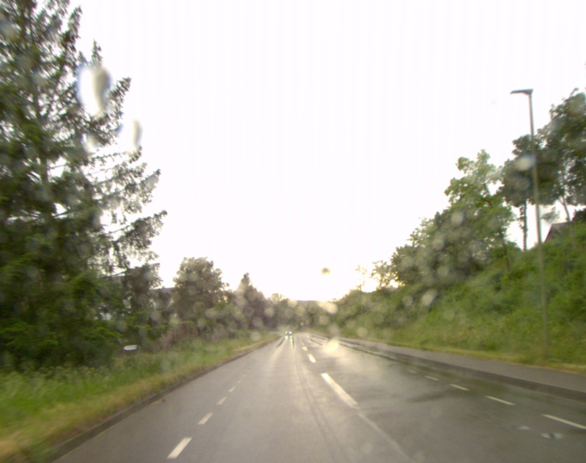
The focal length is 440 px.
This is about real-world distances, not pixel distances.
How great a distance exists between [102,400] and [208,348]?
75.2 ft

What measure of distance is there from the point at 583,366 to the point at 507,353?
4.40 m

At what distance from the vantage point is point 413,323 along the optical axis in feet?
121

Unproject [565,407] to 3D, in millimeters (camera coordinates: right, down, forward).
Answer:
(5454, 3507, 8705)

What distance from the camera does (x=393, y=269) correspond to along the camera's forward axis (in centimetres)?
6652

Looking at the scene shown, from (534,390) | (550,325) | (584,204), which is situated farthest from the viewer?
(584,204)

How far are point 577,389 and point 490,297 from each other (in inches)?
586

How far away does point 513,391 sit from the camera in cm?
1014

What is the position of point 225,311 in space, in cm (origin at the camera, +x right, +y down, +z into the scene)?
(-824, 957, 5228)

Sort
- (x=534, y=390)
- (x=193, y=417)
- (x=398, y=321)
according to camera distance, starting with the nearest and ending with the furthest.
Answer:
(x=193, y=417), (x=534, y=390), (x=398, y=321)

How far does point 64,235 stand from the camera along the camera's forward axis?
1138cm

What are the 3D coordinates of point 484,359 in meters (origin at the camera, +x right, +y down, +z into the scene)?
(6.95, 4.67, 16.07)

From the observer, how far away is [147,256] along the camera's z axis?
1671 centimetres

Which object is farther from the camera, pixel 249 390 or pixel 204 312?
pixel 204 312

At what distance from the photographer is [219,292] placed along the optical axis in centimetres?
5941

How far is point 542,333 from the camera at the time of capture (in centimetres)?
1593

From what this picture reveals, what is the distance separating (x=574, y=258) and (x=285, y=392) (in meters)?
17.4

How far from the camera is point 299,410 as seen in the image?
8476 mm

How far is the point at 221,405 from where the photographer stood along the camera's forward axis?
9.10 metres

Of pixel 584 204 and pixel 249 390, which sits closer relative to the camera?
pixel 249 390

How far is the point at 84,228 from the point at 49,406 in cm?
523

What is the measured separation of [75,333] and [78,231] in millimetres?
2657

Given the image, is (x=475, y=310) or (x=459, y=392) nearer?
(x=459, y=392)
